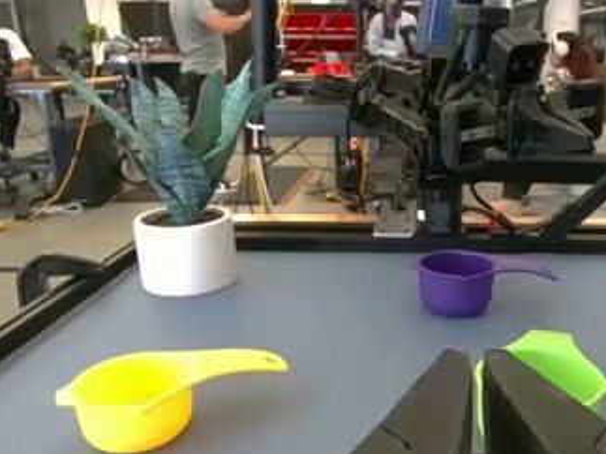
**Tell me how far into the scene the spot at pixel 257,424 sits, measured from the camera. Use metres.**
The camera is 0.425 m from the spot at pixel 257,424.

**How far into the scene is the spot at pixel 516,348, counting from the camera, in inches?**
Approximately 15.9 in.

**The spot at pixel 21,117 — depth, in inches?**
That's 211.0 in.

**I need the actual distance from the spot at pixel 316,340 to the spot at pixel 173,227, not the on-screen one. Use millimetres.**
They're about 201 mm apart.

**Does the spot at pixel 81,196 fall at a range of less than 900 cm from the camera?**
yes

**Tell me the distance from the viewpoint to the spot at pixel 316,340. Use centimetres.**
It's 54.3 cm away.

